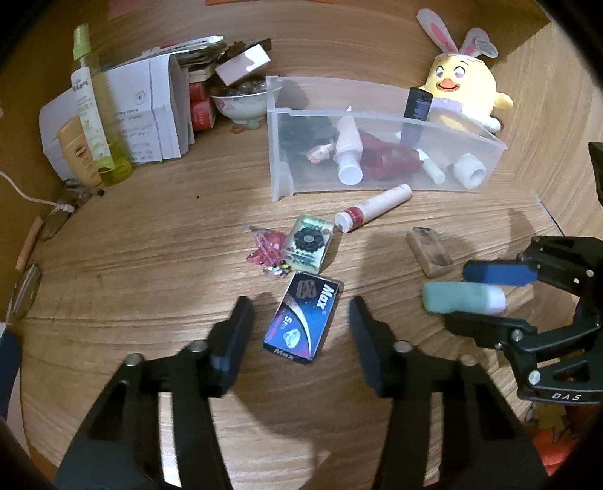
### In a horizontally flipped copy of this photo, is the white tube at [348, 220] to the right or left of the yellow-green spray bottle at [114, 167]?
Options: right | left
left

### Which side of the white tube, left or right in the camera view, faces away from the yellow-green spray bottle at [114, 167]?
Options: left | right
right

